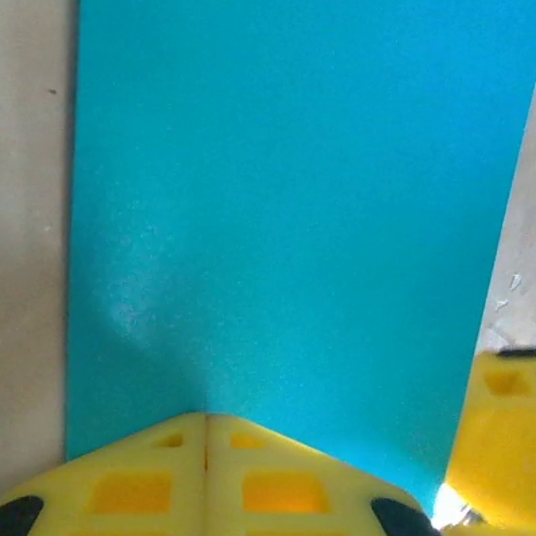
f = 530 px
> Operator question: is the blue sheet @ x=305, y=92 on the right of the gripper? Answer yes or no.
Yes
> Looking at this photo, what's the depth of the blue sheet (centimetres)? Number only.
7.6
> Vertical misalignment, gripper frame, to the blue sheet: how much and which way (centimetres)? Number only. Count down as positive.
-5.9
